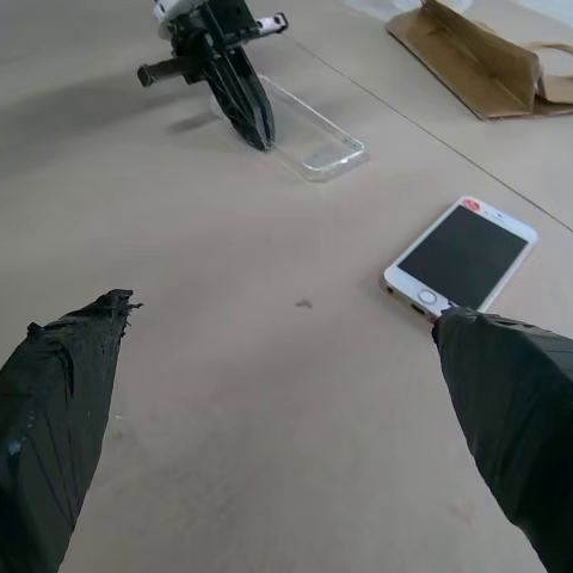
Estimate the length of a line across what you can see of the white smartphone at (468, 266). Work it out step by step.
Real size: about 5.4 cm
Edge pixels: (423, 233), (499, 289)
Size in pixels = sqrt((499 - 423)^2 + (289 - 233)^2) = 94 px
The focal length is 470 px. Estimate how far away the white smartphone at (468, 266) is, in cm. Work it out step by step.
Depth = focal length * real size / size in pixels = 470 * 5.4 / 94 = 27.0 cm
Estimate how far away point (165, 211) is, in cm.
29.2
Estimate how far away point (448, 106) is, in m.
0.411
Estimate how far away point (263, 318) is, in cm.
24.7
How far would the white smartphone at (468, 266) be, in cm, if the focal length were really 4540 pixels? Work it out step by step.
Depth = focal length * real size / size in pixels = 4540 * 5.4 / 94 = 260.8 cm
